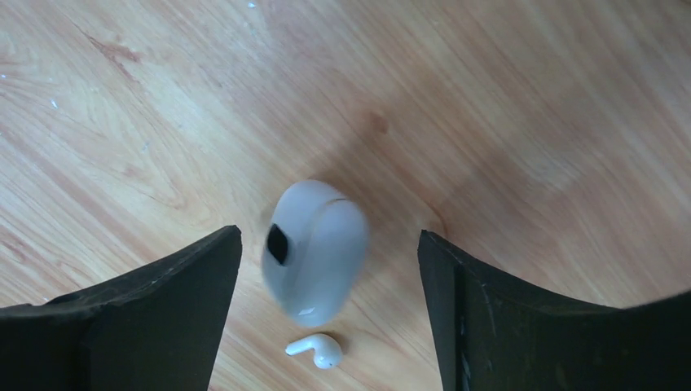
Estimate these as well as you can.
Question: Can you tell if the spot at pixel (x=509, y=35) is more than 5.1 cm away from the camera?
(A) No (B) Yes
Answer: B

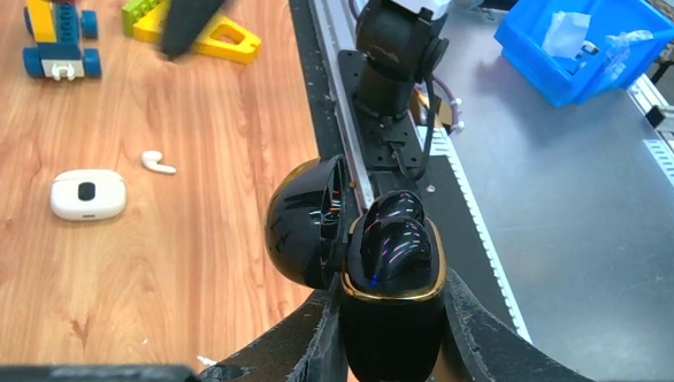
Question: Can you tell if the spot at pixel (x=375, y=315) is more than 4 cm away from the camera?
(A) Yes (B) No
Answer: A

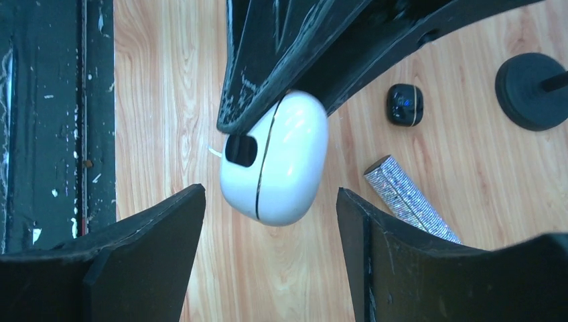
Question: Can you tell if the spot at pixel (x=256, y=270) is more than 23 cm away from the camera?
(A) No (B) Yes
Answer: B

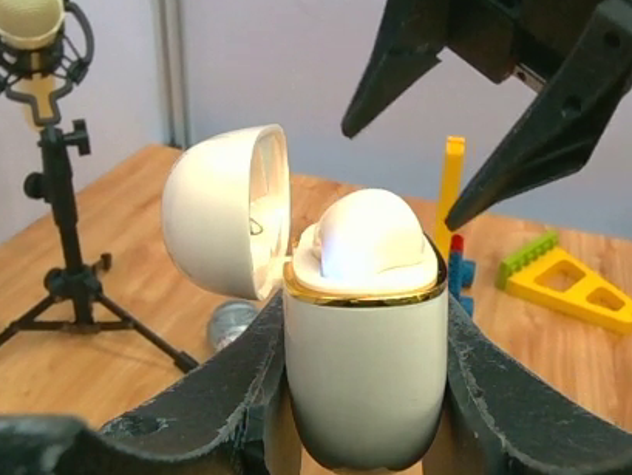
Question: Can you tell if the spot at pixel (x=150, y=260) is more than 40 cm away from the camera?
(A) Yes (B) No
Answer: A

